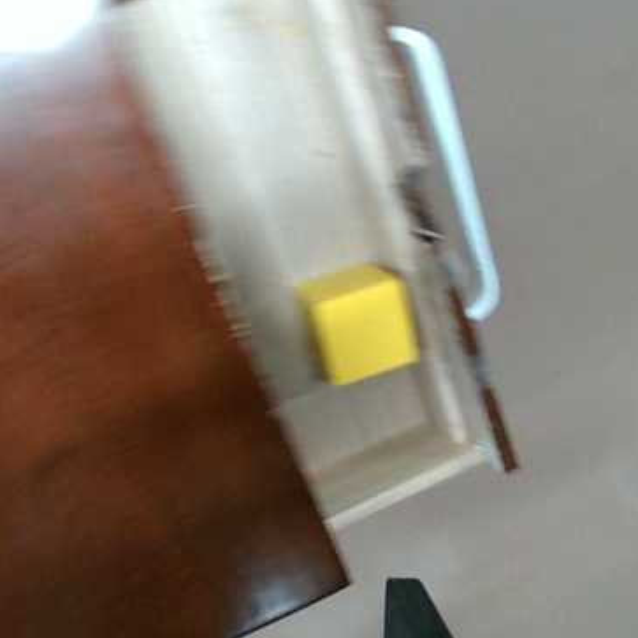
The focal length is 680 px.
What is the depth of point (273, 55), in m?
0.36
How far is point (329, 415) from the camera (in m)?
0.43
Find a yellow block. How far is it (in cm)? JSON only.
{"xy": [357, 306], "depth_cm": 36.6}
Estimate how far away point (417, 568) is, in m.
0.62
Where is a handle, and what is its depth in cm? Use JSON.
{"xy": [424, 57], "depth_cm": 48.9}
